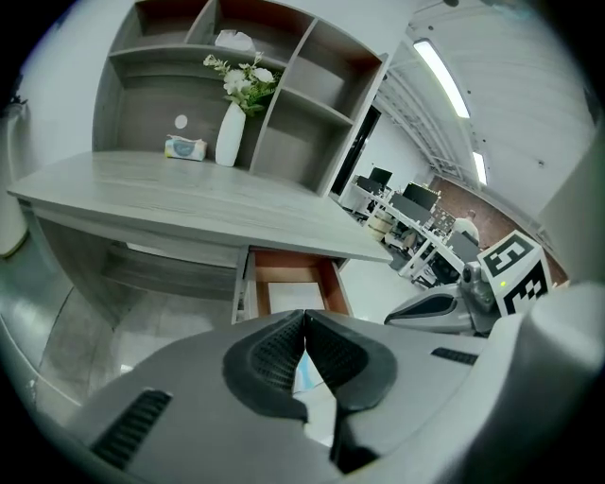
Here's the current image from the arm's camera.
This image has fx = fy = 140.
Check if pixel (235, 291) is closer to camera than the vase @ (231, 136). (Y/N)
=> Y.
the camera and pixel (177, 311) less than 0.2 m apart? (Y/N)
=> N.
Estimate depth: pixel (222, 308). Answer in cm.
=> Roughly 63.3 cm.
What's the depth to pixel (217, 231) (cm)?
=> Roughly 14.5 cm.
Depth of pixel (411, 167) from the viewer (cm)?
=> Roughly 319.6 cm.
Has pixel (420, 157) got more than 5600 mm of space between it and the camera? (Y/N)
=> N.
